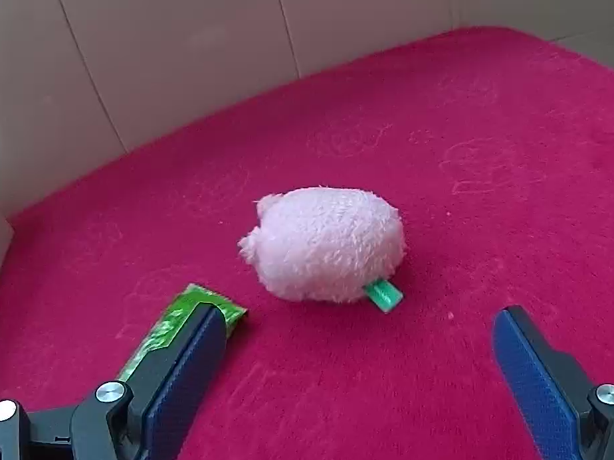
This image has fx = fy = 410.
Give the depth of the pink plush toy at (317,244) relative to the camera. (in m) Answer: 0.181
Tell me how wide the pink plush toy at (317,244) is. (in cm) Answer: 5.4
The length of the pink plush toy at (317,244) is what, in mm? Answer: 79
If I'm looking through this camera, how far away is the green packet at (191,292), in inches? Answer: 8.5
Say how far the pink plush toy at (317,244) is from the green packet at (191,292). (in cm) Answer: 9.0
